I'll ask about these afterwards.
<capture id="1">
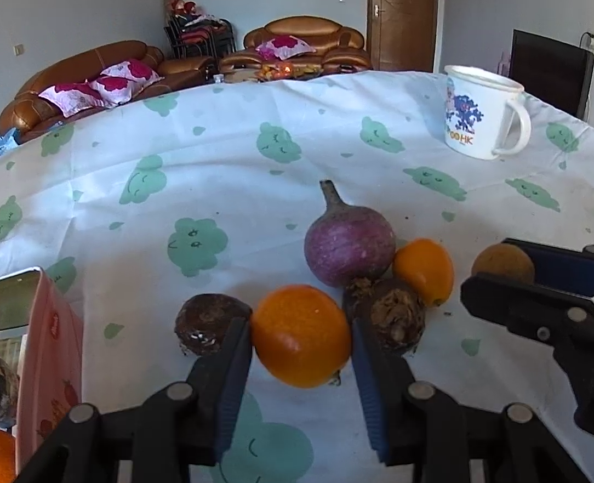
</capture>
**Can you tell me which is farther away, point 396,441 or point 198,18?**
point 198,18

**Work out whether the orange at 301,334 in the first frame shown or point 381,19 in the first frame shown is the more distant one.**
point 381,19 in the first frame shown

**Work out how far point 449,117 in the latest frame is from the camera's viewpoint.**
13.7 inches

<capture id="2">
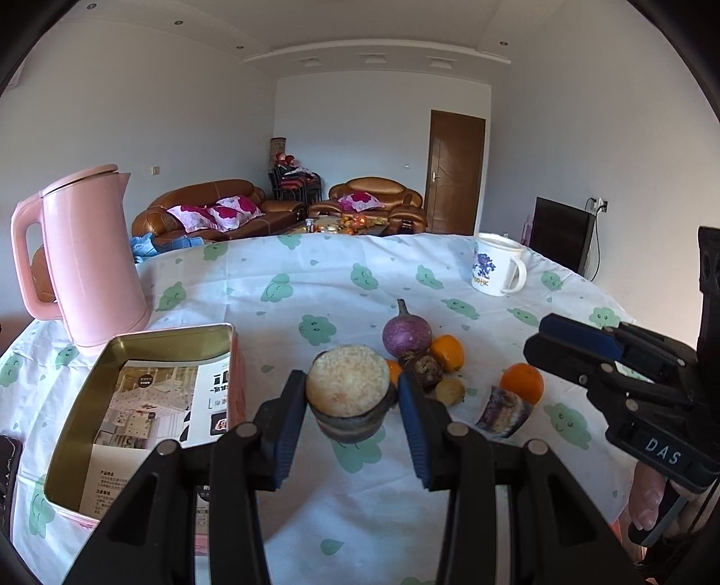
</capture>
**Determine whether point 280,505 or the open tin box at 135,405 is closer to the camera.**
point 280,505

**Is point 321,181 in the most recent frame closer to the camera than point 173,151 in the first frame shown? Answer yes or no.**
no

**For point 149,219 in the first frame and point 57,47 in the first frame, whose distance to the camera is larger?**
point 57,47 in the first frame

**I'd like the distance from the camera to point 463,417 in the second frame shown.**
8.4 inches

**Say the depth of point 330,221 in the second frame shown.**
92.6 inches

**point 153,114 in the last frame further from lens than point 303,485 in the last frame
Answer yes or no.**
yes

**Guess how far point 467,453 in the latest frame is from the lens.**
2.6 inches

